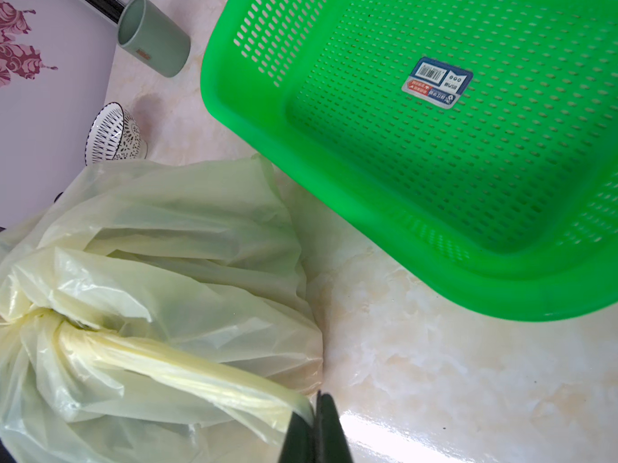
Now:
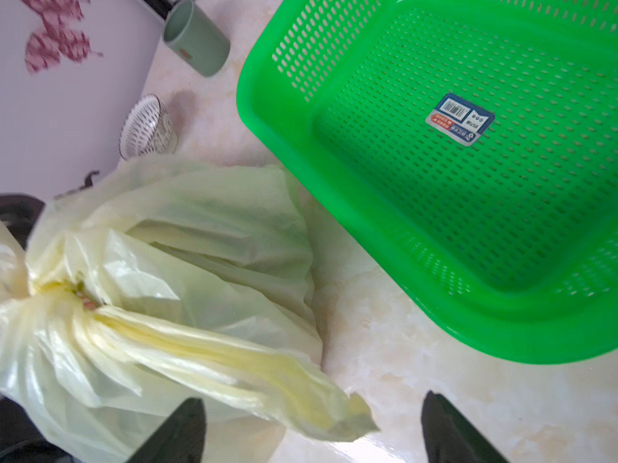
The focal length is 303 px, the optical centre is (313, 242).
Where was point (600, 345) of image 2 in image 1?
[617, 291]
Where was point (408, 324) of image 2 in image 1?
[408, 301]
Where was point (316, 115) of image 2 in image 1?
[288, 100]
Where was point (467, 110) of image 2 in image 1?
[443, 72]
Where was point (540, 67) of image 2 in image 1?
[513, 16]
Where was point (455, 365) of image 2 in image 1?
[462, 336]
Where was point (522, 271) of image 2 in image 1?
[519, 230]
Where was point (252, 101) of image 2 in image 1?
[218, 91]
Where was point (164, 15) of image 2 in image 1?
[117, 18]
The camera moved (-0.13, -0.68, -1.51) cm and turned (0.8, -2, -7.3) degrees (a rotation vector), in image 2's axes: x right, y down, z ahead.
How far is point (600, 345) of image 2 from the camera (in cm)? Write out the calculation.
In image 1: (617, 291)
Lens distortion: small
Without the rotation = (617, 291) rotated by (-0.8, 2, 7.3) degrees = (631, 338)
Parallax in x = 631 - 600 = 31 px
Pixels from centre = 631 - 313 = 318 px
Depth = (focal length * move right - pixels from centre * move ahead) / parallax = (303 * (-0.13) - 318 * (-1.51)) / 31 = (-39.39 - (-480.18)) / 31 = 440.79 / 31 = 14.2 cm
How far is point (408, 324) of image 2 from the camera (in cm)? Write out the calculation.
In image 1: (408, 301)
Lens distortion: small
Without the rotation = (408, 301) rotated by (-0.8, 2, 7.3) degrees = (411, 319)
Parallax in y = 319 - 324 = -5 px, too small to triangulate
Estimated depth ~ 27.8 cm
